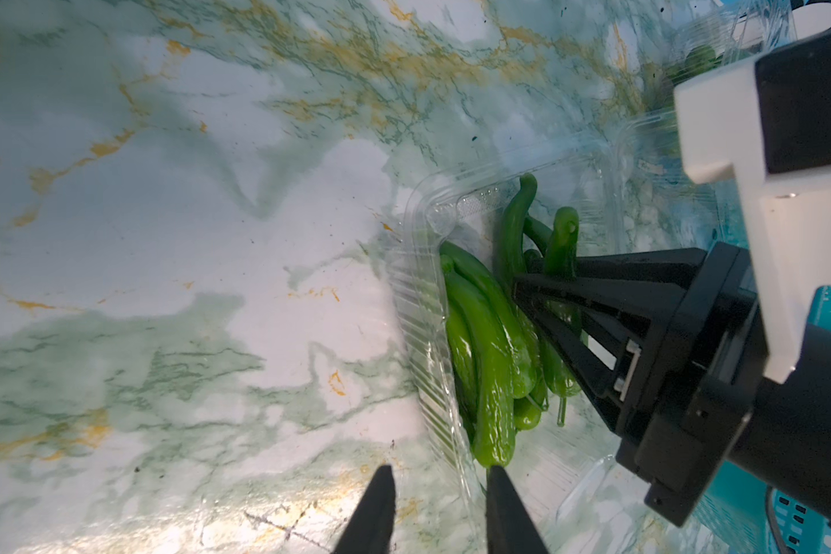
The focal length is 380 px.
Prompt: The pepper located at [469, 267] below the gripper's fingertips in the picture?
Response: No.

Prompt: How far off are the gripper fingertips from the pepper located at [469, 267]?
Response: About 0.112 m straight-line.

